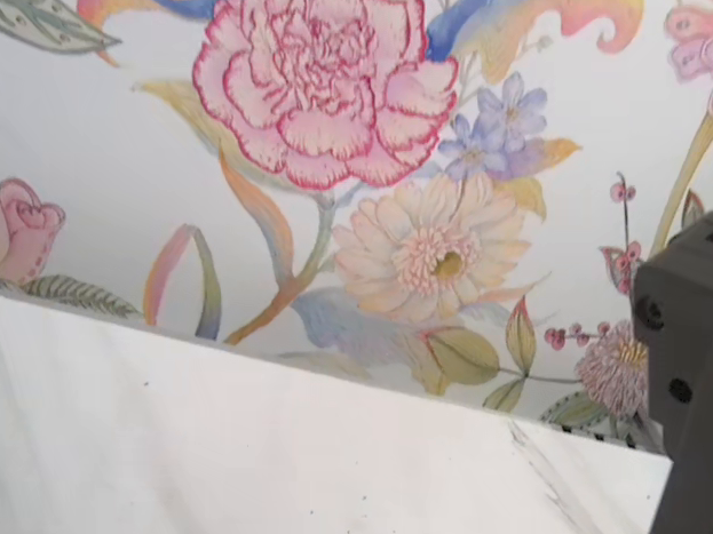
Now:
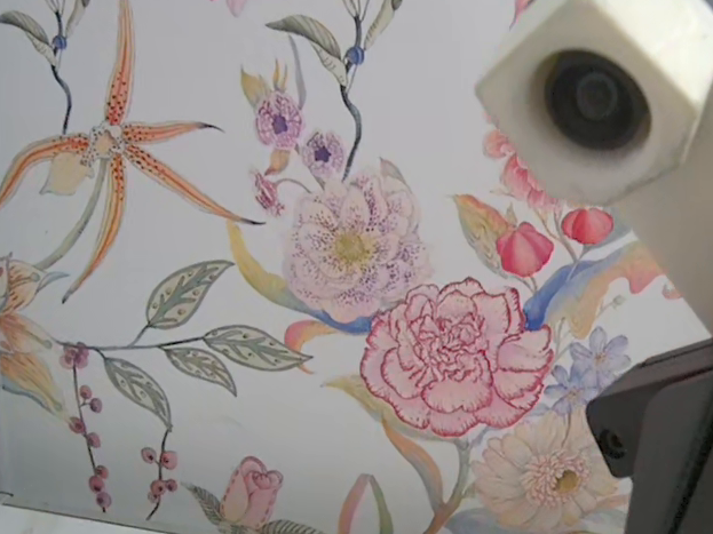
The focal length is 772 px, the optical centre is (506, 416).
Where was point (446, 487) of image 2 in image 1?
[298, 256]
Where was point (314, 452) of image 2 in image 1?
[115, 184]
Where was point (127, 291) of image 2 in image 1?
out of view
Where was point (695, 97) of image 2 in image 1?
moved
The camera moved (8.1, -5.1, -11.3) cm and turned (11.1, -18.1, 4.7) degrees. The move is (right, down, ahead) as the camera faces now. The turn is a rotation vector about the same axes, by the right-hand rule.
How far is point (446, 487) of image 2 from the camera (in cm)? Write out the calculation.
Match in image 1: (298, 256)
Lens distortion: small, but non-square pixels can throw off triangulation
Depth ≈ 68.5 cm
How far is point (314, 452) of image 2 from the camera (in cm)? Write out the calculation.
Match in image 1: (115, 184)
Lens distortion: small, but non-square pixels can throw off triangulation
Depth ≈ 68.0 cm
